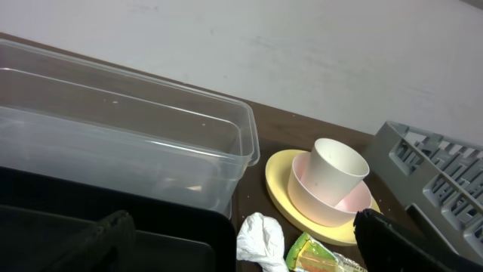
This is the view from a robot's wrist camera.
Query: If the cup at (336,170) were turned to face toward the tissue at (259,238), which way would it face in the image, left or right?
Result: left
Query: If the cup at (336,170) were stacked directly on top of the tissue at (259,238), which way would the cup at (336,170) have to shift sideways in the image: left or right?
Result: left
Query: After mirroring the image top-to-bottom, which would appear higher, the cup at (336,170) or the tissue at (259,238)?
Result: the tissue
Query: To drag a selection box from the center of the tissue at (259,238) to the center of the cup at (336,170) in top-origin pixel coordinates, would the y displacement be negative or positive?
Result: negative
